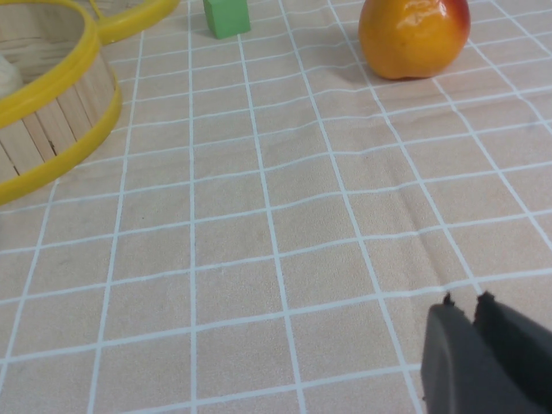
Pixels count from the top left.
[INFO] less depth (the point at x=171, y=342 vs the point at x=242, y=121): the point at x=171, y=342
[INFO] the basket at x=24, y=138 or the point at x=330, y=372 farther away: the basket at x=24, y=138
[INFO] the point at x=9, y=33 minus the point at x=510, y=395 depth: 40.8 centimeters
[INFO] direct distance the point at x=510, y=395–the basket at x=24, y=138: 34.7 centimeters
[INFO] the point at x=64, y=171 depth value: 38.2 centimeters
